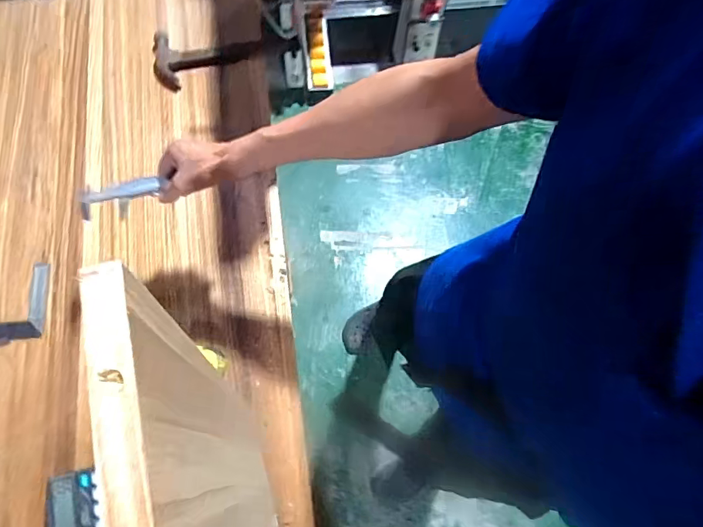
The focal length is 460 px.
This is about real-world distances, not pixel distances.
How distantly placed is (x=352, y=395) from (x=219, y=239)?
857 mm

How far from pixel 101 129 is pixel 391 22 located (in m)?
1.530

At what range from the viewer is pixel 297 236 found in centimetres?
164.2

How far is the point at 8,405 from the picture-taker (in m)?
0.682

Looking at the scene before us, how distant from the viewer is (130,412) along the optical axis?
0.178 meters

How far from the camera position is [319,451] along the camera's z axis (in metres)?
1.400

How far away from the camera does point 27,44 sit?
35.49 inches

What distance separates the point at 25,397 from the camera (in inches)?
27.14

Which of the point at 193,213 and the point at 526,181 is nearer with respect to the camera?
the point at 193,213

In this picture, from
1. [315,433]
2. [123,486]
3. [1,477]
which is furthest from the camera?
[315,433]

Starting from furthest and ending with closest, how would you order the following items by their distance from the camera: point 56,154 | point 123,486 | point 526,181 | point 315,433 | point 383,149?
point 526,181, point 315,433, point 56,154, point 383,149, point 123,486

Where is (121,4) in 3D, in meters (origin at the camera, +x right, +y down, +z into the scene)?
(-0.502, -0.563, 0.961)

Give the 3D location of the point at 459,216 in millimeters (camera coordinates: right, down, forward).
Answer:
(397, -174, 1782)

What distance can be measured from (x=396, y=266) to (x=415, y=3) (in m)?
0.930

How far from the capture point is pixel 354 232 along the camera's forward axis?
1.702 m

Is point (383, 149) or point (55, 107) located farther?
point (55, 107)

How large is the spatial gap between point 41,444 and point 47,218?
1.260ft

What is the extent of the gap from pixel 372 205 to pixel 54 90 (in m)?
1.098

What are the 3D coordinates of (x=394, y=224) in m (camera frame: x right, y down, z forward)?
(0.152, -0.145, 1.747)

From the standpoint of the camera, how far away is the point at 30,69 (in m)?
0.891

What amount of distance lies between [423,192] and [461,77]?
4.482 feet

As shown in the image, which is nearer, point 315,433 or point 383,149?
point 383,149

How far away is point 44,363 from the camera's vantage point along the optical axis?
703mm
